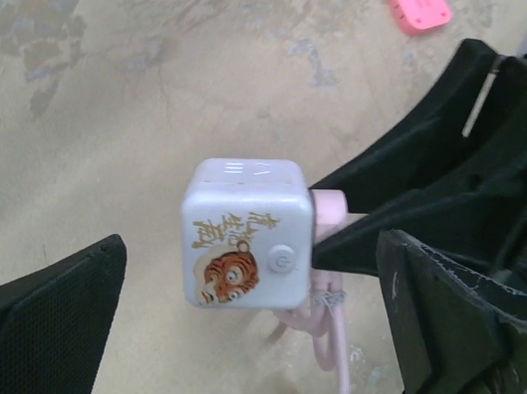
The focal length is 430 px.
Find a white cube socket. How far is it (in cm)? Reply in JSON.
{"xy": [248, 209], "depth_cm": 17.8}
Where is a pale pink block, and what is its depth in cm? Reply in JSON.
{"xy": [418, 5], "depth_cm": 47.0}
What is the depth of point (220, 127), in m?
0.367
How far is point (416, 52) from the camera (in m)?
0.472
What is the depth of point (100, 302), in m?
0.124
